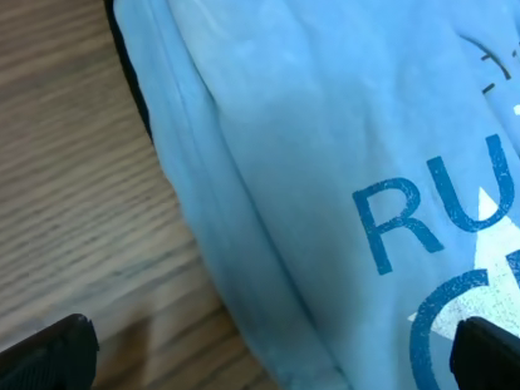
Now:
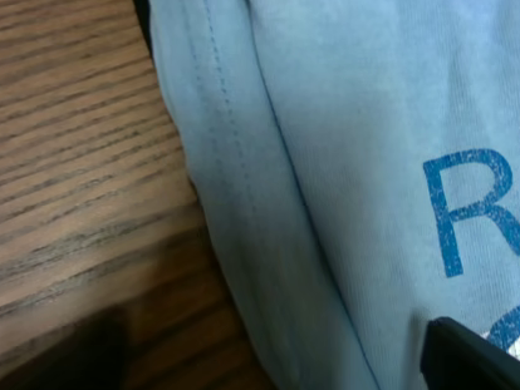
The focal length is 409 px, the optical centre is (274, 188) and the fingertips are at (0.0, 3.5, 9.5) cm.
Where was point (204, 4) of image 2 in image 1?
[182, 106]
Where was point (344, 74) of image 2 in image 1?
[285, 140]
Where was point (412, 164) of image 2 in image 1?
[344, 196]
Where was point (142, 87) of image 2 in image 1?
[149, 164]
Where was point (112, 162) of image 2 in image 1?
[134, 219]
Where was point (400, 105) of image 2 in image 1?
[329, 155]
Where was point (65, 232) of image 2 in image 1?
[108, 271]
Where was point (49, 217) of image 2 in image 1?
[95, 262]
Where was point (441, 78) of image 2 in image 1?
[358, 131]
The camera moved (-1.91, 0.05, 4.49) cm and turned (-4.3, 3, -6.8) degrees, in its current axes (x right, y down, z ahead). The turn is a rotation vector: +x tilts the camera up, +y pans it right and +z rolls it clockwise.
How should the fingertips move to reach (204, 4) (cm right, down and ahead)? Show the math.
Match in image 1: (182, 106)
Lens distortion: small
With the camera's turn undone = (182, 106) rotated by (4.3, -3, 6.8) degrees = (170, 60)
Disparity in y = 60 − 4 = 56 px
Pixels from centre = 60 − 188 = -128 px
Depth = (focal length × move down − pixels from centre × move ahead) ÷ disparity = (409 × 0.05 − (-128) × 4.49) ÷ 56 = (20.45 − (-574.72)) ÷ 56 = 595.17 ÷ 56 = 10.6 cm
Right of the camera = (x − centre x) × depth ÷ focal length = (204 − 274) × 10.6 ÷ 409 = -1.8 cm
Down from the camera = (y − centre y) × depth ÷ focal length = (4 − 188) × 10.6 ÷ 409 = -4.8 cm
Offset = (right, down, depth) − fingertips = (-1.8, -4.8, 10.6) − (0.0, 3.5, 9.5) = (-1.8, -8.3, 1.1) cm
Between the fingers? no
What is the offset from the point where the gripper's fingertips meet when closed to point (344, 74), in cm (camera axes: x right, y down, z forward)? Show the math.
Match in image 1: (285, 140)
Lens distortion: small
With the camera's turn undone = (285, 140) rotated by (4.3, -3, 6.8) degrees = (271, 109)
Disparity in x = 271 − 344 = -73 px
Pixels from centre = 271 − 274 = -3 px
Depth = (focal length × move right − pixels from centre × move ahead) ÷ disparity = (409 × (-1.91) − (-3) × 4.49) ÷ (-73) = (-781.19 − (-13.47)) ÷ (-73) = -767.72 ÷ (-73) = 10.5 cm
Right of the camera = (x − centre x) × depth ÷ focal length = (344 − 274) × 10.5 ÷ 409 = 1.8 cm
Down from the camera = (y − centre y) × depth ÷ focal length = (74 − 188) × 10.5 ÷ 409 = -2.9 cm
Offset = (right, down, depth) − fingertips = (1.8, -2.9, 10.5) − (0.0, 3.5, 9.5) = (1.8, -6.4, 1.0) cm
Between the fingers? no
